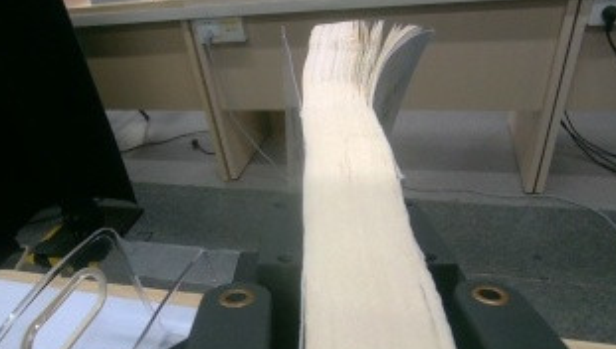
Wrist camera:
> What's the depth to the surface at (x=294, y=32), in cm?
139.5 cm
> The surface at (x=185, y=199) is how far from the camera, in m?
1.729 m
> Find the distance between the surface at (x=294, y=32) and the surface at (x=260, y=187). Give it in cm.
62.5 cm
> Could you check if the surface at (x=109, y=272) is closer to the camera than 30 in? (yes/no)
yes
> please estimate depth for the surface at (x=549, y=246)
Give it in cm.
132.8 cm
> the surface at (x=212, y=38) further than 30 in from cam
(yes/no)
yes
